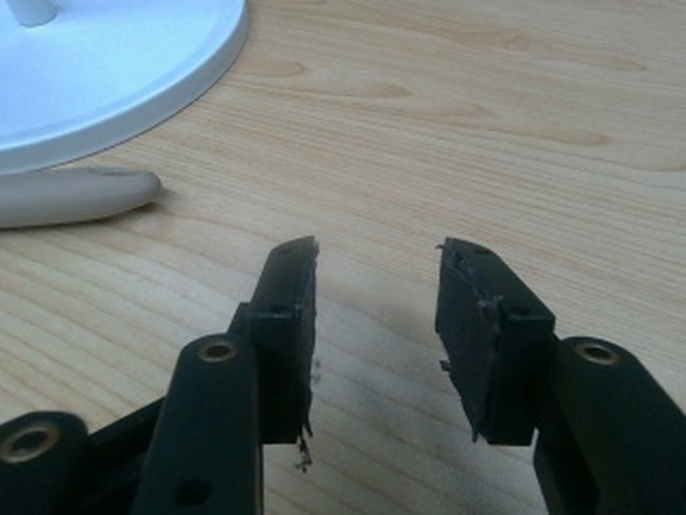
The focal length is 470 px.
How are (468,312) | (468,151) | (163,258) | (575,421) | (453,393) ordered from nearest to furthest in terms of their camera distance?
(575,421) < (468,312) < (453,393) < (163,258) < (468,151)

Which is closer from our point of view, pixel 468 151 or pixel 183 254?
pixel 183 254

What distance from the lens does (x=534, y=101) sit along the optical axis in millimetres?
204

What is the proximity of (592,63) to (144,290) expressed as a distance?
220 millimetres

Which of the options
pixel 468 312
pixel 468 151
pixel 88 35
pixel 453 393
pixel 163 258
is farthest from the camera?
pixel 88 35

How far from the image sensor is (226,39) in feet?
0.707

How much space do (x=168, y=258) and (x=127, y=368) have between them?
0.039 m

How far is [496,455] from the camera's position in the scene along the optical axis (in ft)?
0.394

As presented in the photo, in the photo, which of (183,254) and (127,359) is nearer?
(127,359)

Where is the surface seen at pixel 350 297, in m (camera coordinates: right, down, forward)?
(0.002, 0.012, 0.148)

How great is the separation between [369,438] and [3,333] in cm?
11.6

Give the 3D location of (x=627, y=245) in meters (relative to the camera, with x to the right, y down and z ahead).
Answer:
(0.095, -0.004, 0.158)

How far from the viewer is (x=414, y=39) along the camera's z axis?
0.766ft

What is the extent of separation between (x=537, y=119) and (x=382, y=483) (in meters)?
0.157

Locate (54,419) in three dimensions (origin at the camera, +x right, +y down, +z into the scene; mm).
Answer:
(-37, 21, 59)

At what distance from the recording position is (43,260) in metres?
0.157

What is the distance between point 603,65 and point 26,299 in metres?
0.257

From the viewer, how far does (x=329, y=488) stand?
116 millimetres

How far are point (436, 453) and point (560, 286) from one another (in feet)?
0.222

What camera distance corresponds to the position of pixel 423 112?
0.200 metres

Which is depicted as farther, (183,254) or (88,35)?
(88,35)

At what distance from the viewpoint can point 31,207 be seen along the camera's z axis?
15.6 cm

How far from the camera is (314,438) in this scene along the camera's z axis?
12.3 cm
